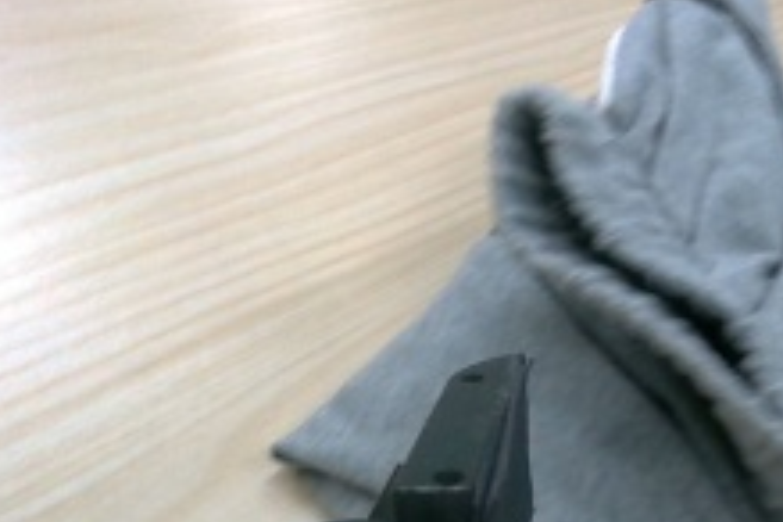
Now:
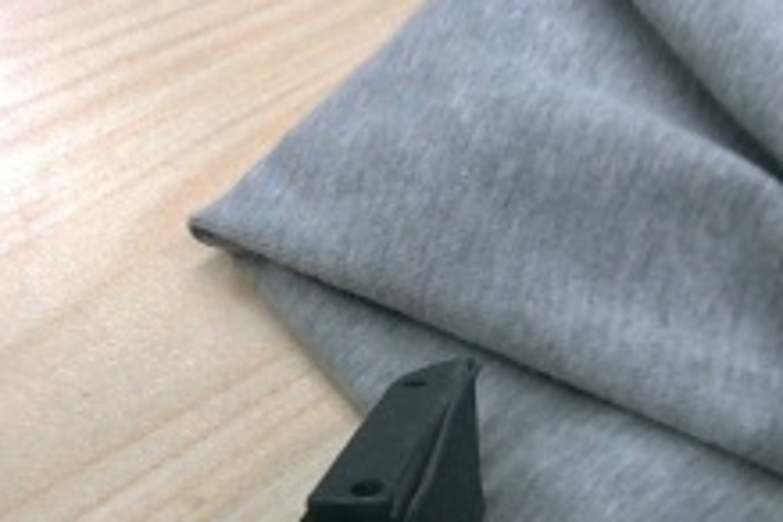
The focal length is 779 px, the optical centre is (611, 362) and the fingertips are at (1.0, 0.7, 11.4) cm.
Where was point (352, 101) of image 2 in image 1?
[394, 362]
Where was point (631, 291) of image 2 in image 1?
[591, 500]
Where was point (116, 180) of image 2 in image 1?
[210, 406]
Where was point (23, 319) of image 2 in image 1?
[144, 515]
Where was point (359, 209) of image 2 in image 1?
[401, 440]
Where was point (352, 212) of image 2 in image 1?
[396, 443]
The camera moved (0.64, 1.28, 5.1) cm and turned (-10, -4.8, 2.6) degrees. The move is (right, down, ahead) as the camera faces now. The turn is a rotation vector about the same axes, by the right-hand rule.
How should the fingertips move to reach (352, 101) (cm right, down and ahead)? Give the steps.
In image 1: (394, 362)
Lens distortion: small
Corrected for the turn = (394, 362) rotated by (10, 4.8, -2.6) degrees = (458, 234)
Disparity in y = 234 - 101 = 133 px
Pixels from centre = 234 - 362 = -128 px
Depth = (focal length * move down - pixels from centre * move ahead) / disparity = (779 * 1.28 - (-128) * 5.1) / 133 = (997.12 - (-652.8)) / 133 = 1649.92 / 133 = 12.4 cm
Right of the camera = (x - centre x) * depth / focal length = (352 - 611) * 12.4 / 779 = -4.1 cm
Down from the camera = (y - centre y) * depth / focal length = (101 - 362) * 12.4 / 779 = -4.2 cm
Offset = (right, down, depth) - fingertips = (-4.1, -4.2, 12.4) - (1.0, 0.7, 11.4) = (-5.1, -4.9, 1.0) cm
If I closed now, would that point be between the fingertips? no
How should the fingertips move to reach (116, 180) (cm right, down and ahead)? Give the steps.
In image 1: (210, 406)
Lens distortion: small
Corrected for the turn = (210, 406) rotated by (10, 4.8, -2.6) degrees = (287, 287)
Disparity in x = 287 - 116 = 171 px
Pixels from centre = 287 - 611 = -324 px
Depth = (focal length * move right - pixels from centre * move ahead) / disparity = (779 * 0.64 - (-324) * 5.1) / 171 = (498.56 - (-1652.4)) / 171 = 2150.96 / 171 = 12.6 cm
Right of the camera = (x - centre x) * depth / focal length = (116 - 611) * 12.6 / 779 = -8.0 cm
Down from the camera = (y - centre y) * depth / focal length = (180 - 362) * 12.6 / 779 = -2.9 cm
Offset = (right, down, depth) - fingertips = (-8.0, -2.9, 12.6) - (1.0, 0.7, 11.4) = (-9.0, -3.6, 1.2) cm
If I closed now, would that point be between the fingertips? no
